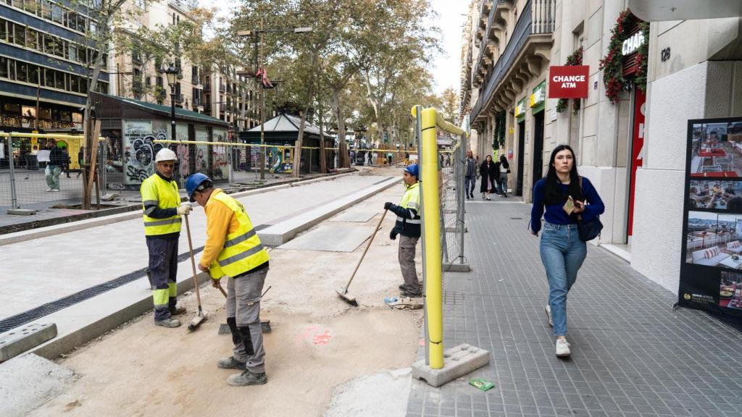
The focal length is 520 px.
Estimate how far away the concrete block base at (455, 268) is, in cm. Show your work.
Edge pixels: (443, 267), (470, 268)
Actual size ≈ 36.5 cm
Size in the image = √((470 - 443)² + (268 - 267)²) = 27 px
Distance from the camera = focal length · actual size / size in the image = 520 · 36.5 / 27 = 703.0 cm
